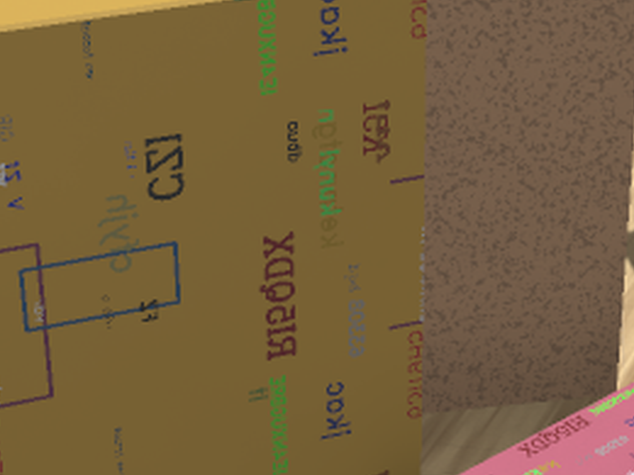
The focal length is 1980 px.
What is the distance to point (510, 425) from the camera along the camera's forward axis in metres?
0.499

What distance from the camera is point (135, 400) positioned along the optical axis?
383mm

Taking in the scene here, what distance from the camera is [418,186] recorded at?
0.379 meters

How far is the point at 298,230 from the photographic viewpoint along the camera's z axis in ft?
1.232
